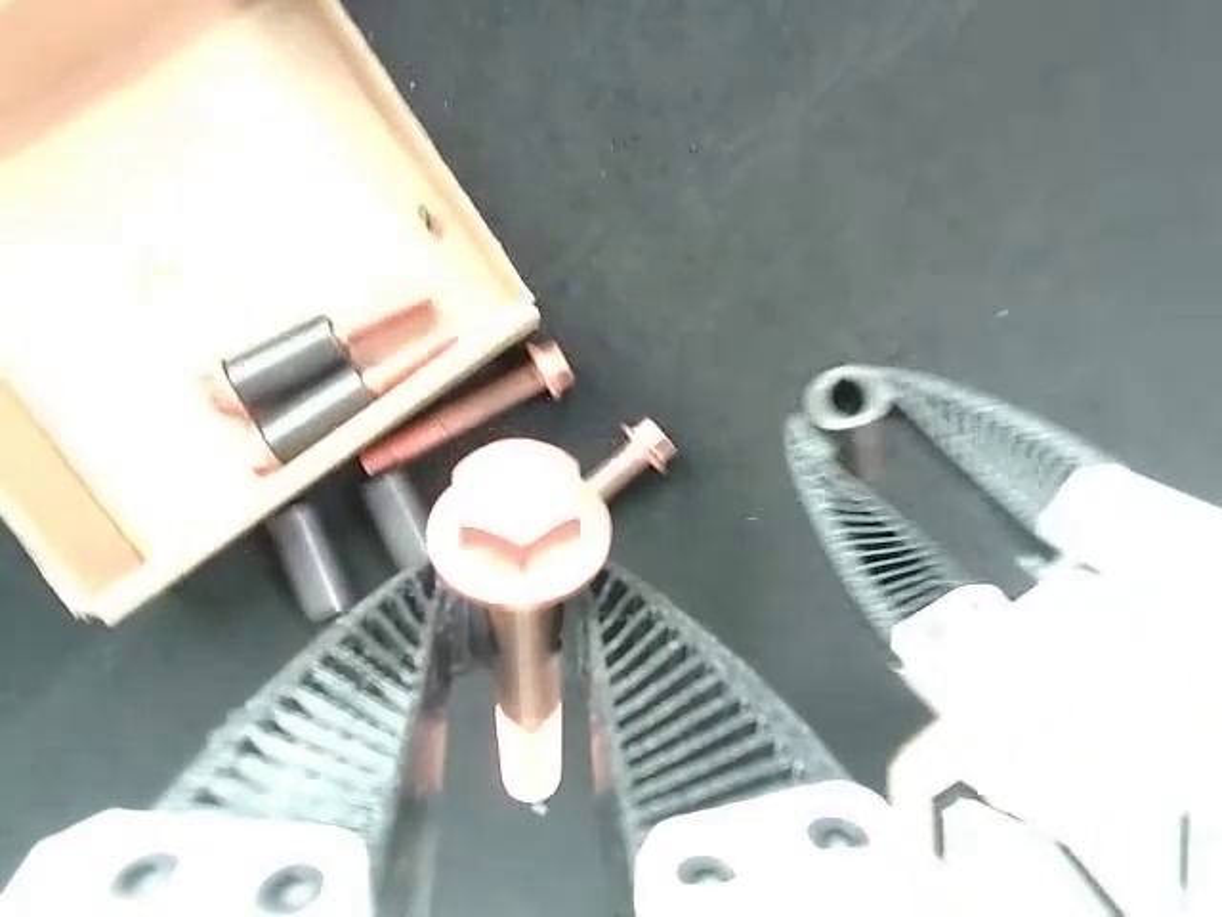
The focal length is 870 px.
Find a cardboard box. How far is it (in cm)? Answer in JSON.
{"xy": [222, 176], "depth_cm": 27.7}
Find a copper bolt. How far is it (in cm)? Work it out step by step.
Pixel: (548, 373)
Opposite edges: (383, 440), (565, 361)
Size in pixels = √((565 - 383)² + (440 - 361)²) = 198 px
Real size ≈ 6.4 cm
Distance from the camera = focal length × real size / size in pixels = 870 × 6.4 / 198 = 28.1 cm
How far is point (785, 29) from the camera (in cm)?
28.8
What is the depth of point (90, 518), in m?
0.269
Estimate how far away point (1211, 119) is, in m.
0.295
